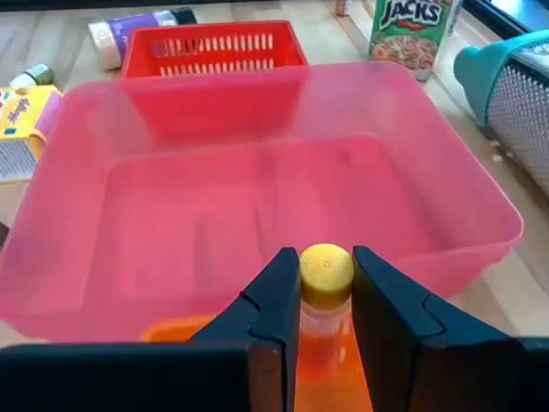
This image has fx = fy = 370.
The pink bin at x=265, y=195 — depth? 28.9 cm.
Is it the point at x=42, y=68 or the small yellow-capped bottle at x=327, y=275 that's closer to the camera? The small yellow-capped bottle at x=327, y=275.
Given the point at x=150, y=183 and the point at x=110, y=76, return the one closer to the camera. The point at x=150, y=183.
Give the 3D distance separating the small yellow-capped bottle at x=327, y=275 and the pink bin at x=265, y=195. 19.7 cm.
